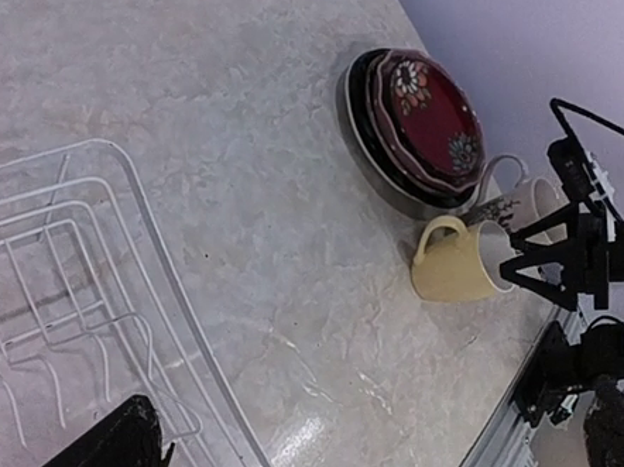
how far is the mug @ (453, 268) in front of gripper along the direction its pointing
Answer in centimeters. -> Around 35.7 cm forward.
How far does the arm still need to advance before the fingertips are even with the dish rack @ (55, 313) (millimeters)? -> Approx. 159 mm.
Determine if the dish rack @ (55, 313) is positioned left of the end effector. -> yes
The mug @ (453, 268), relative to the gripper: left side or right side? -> right
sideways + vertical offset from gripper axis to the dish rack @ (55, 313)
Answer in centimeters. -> The gripper should go 21.5 cm left and 12.6 cm down.
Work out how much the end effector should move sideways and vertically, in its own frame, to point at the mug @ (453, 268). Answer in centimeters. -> Aligning the claw with the mug @ (453, 268) in the tool frame takes 9.3 cm right and 22.5 cm down.
